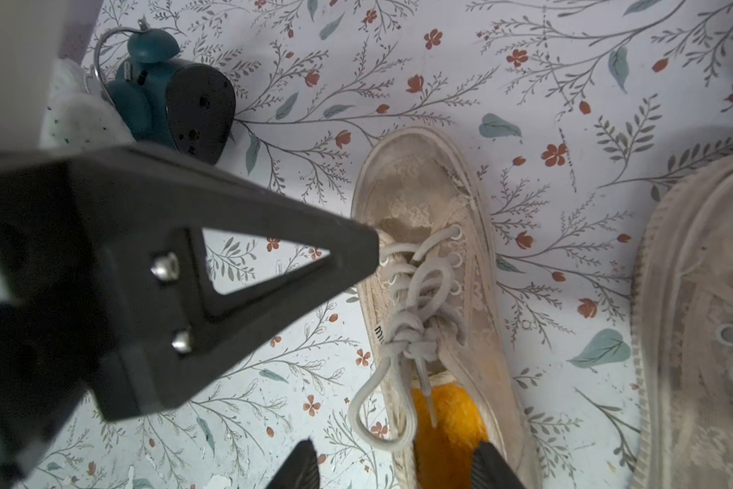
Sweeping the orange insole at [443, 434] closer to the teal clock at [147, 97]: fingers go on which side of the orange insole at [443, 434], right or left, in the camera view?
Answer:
Right.
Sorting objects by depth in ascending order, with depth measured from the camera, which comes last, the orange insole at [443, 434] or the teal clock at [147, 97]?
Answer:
The teal clock.
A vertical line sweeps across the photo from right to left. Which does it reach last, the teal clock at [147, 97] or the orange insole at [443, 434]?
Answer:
The teal clock.
